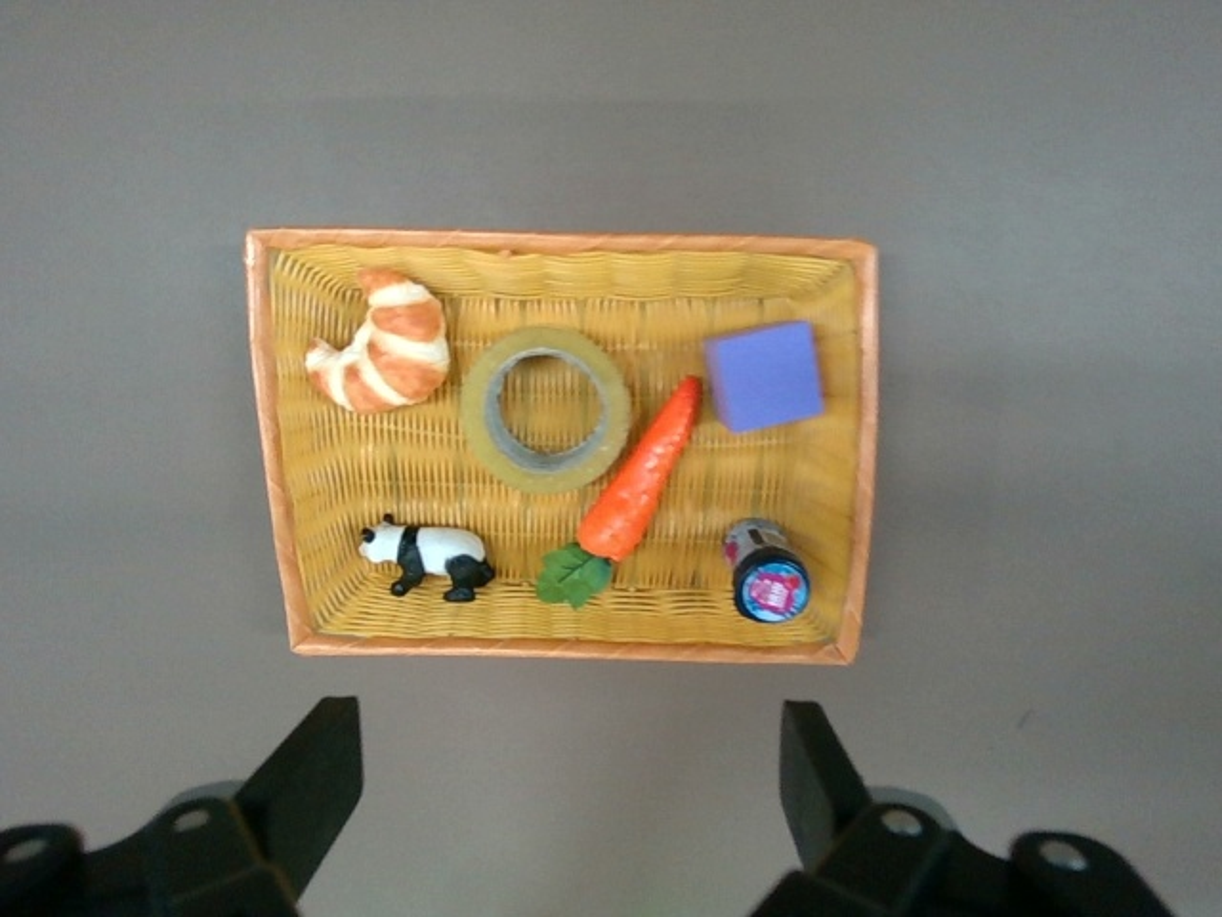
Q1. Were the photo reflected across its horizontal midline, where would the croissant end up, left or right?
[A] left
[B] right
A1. [A]

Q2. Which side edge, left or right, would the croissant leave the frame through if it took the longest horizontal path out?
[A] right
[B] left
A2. [A]

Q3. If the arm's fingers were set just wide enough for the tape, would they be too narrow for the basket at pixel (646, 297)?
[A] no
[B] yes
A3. [B]

